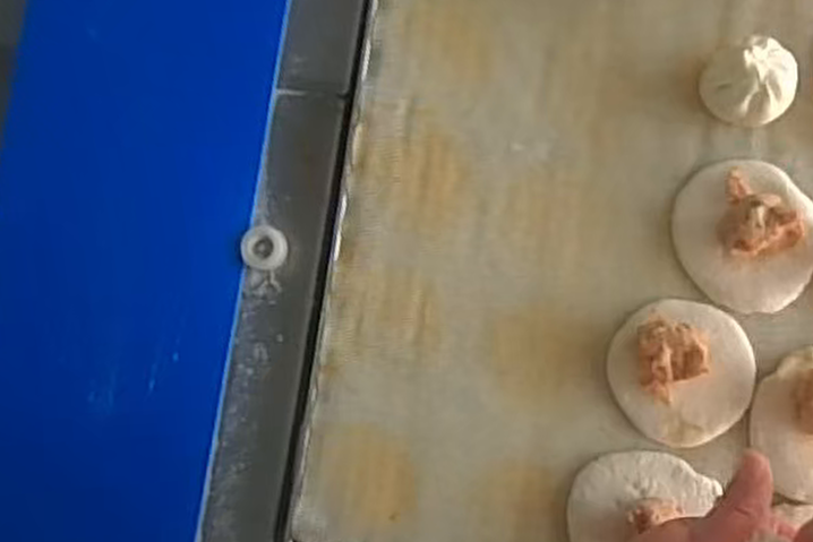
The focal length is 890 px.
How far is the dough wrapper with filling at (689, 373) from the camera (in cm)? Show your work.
Opposite edges: (605, 372), (756, 372)
Actual size ≈ 9.4 cm
Apparent size = 756 - 605 = 151 px
Depth = focal length * actual size / apparent size = 890 * 9.4 / 151 = 55.4 cm
